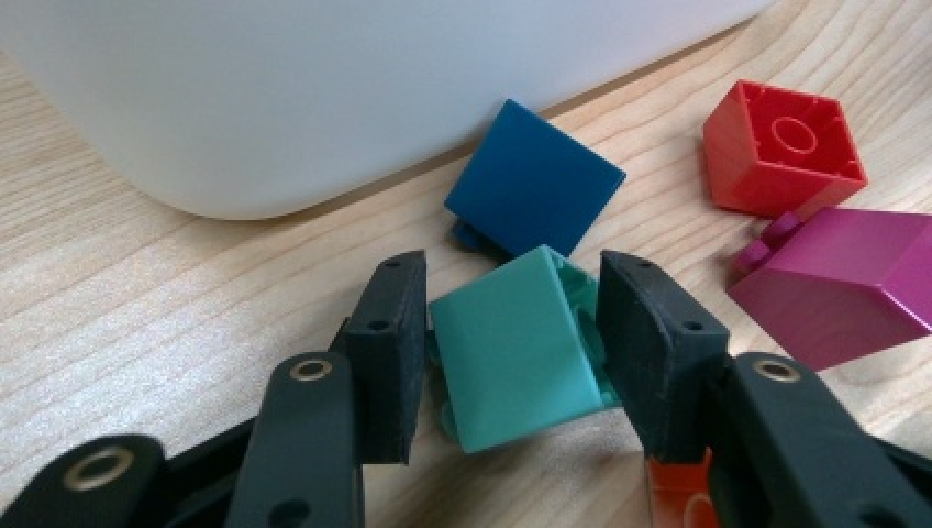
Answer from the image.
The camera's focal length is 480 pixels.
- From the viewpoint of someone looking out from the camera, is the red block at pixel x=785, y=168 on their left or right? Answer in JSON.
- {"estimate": "right"}
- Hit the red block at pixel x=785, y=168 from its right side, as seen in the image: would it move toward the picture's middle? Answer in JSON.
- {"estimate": "yes"}
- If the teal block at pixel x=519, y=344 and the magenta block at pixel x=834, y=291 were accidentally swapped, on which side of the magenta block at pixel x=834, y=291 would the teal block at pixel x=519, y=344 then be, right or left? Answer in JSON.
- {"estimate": "right"}
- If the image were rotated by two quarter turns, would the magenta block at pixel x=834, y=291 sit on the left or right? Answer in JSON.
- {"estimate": "left"}
